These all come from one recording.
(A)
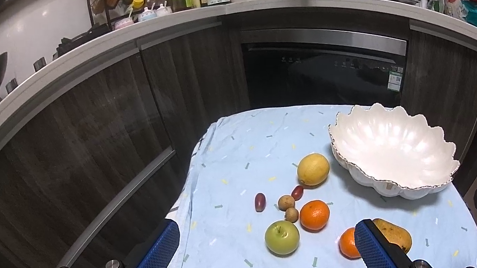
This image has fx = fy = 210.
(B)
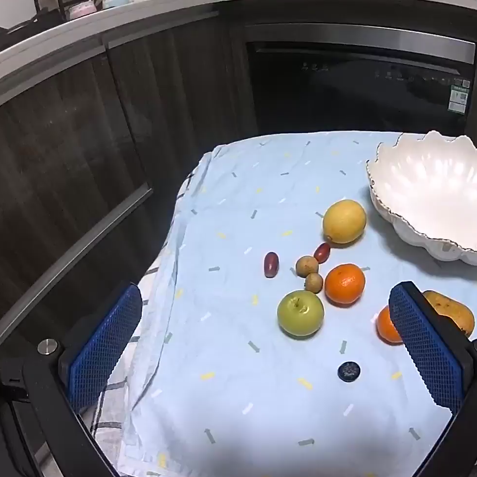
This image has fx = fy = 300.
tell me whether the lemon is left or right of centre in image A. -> Right.
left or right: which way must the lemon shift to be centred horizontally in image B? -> Left.
